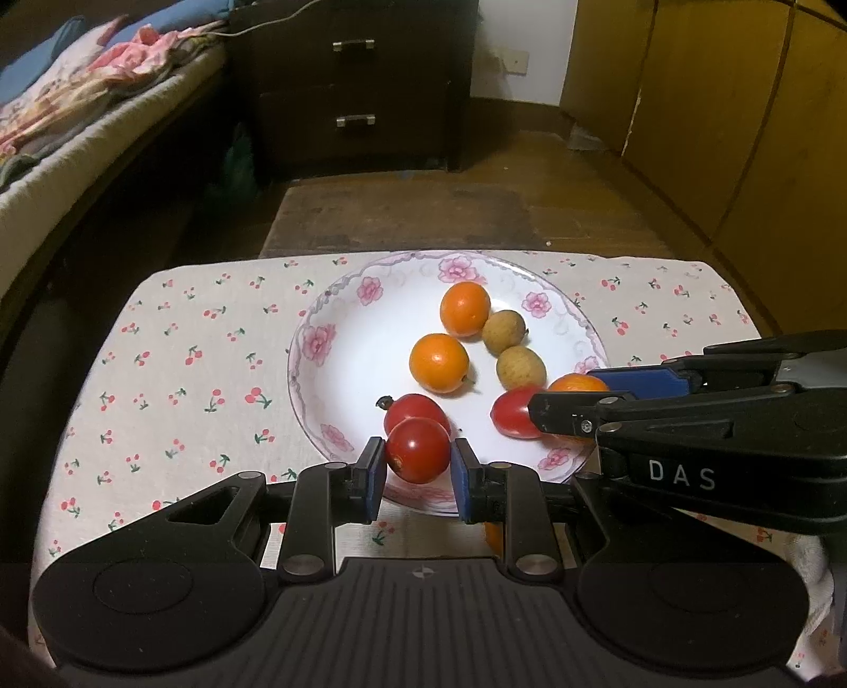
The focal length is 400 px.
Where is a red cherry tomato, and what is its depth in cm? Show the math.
Pixel: (419, 443)
Opposite edges: (418, 417), (418, 483)
Apparent size = 483 - 417 = 66 px
Physical size ~ 2.6 cm
Depth = focal length * physical size / apparent size = 400 * 2.6 / 66 = 15.8 cm
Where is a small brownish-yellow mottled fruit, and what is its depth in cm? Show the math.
Pixel: (519, 364)
Opposite edges: (496, 369), (543, 364)
Apparent size = sqrt((543 - 496)**2 + (369 - 364)**2) = 47 px
Physical size ~ 2.8 cm
Depth = focal length * physical size / apparent size = 400 * 2.8 / 47 = 23.8 cm
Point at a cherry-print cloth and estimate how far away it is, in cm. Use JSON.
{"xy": [183, 402], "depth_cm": 22.4}
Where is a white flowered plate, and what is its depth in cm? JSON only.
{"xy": [354, 340], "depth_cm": 25.0}
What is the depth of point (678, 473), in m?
0.079
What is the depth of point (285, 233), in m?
0.362
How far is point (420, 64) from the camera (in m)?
0.728
